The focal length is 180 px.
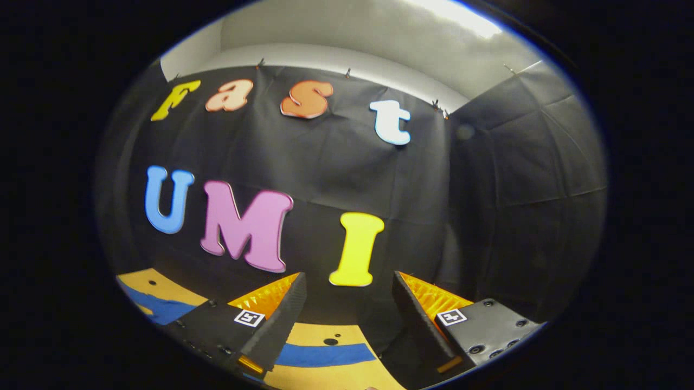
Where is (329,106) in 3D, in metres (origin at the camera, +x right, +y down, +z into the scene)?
(-0.072, -0.423, 0.612)

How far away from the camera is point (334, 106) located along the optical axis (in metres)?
0.62

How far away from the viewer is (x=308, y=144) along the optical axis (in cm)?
57.6

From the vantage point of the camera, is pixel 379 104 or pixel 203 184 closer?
pixel 203 184

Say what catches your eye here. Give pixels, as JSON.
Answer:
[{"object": "blue sleeve", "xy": [325, 355]}, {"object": "tabletop", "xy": [314, 335]}]

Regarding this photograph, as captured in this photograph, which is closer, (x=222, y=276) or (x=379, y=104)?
(x=222, y=276)

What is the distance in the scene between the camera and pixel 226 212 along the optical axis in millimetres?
489

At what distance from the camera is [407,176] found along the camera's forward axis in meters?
0.67

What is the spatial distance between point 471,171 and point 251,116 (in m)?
0.97

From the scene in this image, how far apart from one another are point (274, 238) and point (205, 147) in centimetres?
49.9

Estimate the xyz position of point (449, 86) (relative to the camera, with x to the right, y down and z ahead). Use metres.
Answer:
(1.194, -1.503, 1.373)

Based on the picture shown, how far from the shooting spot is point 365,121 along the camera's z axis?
0.65 meters

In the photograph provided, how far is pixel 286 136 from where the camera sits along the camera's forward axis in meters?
0.56

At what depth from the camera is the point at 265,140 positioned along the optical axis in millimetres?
535

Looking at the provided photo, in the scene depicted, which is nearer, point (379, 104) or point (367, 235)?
point (367, 235)

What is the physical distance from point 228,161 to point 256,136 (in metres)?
0.14

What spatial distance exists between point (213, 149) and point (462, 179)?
3.505 ft

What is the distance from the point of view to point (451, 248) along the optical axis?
648mm
